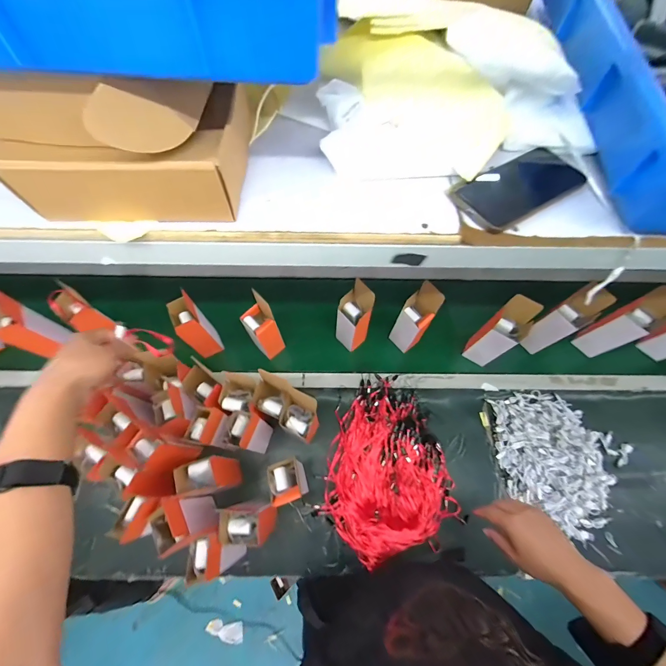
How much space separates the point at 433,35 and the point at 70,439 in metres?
0.625

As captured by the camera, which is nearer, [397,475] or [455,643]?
[455,643]

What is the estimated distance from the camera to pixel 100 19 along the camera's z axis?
204 mm

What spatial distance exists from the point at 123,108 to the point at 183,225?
11.0cm

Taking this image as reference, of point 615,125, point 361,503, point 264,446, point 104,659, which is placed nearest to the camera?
point 615,125

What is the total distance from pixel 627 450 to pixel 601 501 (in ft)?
0.476

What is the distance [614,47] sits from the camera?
345 millimetres

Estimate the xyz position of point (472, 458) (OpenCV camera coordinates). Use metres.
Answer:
(0.343, 0.308, 0.760)

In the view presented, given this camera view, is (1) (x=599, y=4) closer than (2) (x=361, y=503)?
Yes

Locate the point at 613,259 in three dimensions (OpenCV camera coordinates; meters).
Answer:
(0.342, -0.090, 0.377)

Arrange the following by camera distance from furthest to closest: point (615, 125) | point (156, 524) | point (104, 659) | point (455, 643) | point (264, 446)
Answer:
point (104, 659) → point (264, 446) → point (156, 524) → point (615, 125) → point (455, 643)

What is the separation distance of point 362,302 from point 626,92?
0.490m

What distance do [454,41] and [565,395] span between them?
2.606 ft

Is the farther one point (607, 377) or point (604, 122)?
point (607, 377)

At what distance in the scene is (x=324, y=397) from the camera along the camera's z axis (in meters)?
0.803

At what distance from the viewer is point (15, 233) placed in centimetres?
33.6

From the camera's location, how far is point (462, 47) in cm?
39.7

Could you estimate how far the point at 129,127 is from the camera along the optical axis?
254mm

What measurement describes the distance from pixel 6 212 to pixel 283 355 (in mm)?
694

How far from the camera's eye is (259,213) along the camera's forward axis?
1.153 ft

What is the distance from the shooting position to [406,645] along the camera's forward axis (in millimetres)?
284

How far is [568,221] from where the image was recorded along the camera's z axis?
40.1 centimetres

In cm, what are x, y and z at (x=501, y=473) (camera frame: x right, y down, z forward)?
(39.0, 32.5, 71.6)
